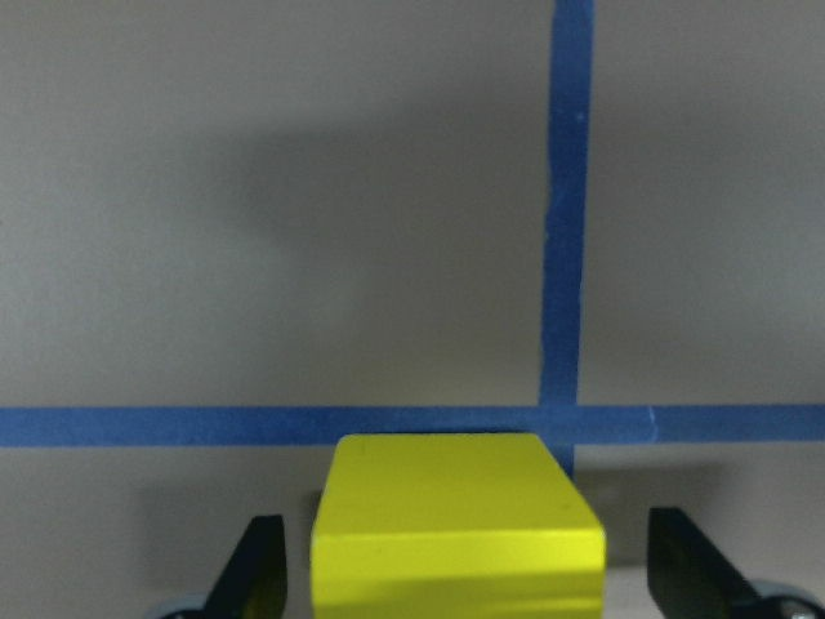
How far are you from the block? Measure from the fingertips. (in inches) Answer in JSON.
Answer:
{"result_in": 2.4}
